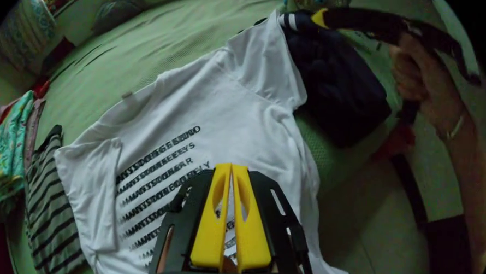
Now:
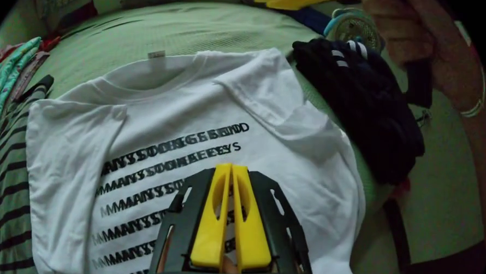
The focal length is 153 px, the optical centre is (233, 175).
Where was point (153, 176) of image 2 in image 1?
[144, 178]
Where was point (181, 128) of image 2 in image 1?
[155, 143]
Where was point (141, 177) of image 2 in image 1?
[137, 180]
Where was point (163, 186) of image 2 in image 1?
[150, 183]
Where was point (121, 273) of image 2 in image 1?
[136, 239]
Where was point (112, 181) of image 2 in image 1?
[123, 186]
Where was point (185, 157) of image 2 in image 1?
[160, 161]
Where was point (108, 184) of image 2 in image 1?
[121, 188]
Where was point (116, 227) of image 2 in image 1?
[129, 212]
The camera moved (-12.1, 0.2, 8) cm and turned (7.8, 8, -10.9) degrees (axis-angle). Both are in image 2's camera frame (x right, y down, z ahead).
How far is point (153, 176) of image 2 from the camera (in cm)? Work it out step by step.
Same point in image 1: (144, 178)
Lens distortion: too large to triangulate
Depth by eye ≈ 17.2 cm
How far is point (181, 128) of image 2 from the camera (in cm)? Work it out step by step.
Same point in image 1: (155, 143)
Lens distortion: too large to triangulate
Depth by eye ≈ 20.4 cm
